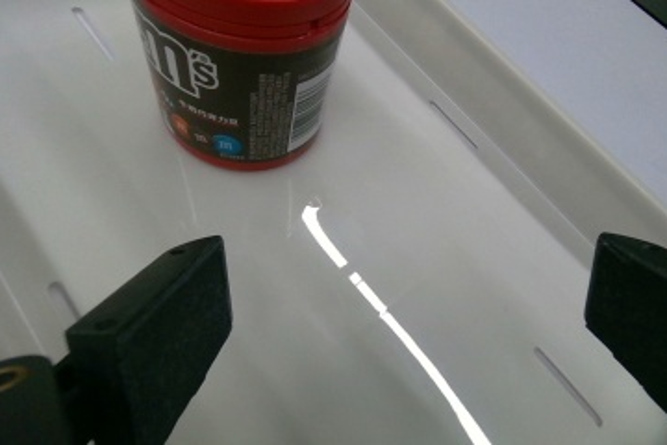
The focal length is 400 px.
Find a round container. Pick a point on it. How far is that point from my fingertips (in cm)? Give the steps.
Where the fingertips would meet: at (405, 245), depth ≈ 11.2 cm
Round container: at (241, 52), depth ≈ 11.2 cm
Forward = object depth - fingertip depth = 11.2 - 11.2 = 0.0 cm
Right of the fingertips ≈ -4.6 cm
Down from the fingertips ≈ -5.4 cm
Total distance = sqrt(forward^2 + right^2 + down^2) = sqrt(0.0^2 + (-4.6)^2 + (-5.4)^2) = 7.1 cm
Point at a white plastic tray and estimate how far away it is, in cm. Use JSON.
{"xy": [410, 340], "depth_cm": 15.1}
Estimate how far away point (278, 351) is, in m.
0.14
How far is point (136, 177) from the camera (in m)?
0.15
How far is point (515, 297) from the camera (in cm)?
17.3
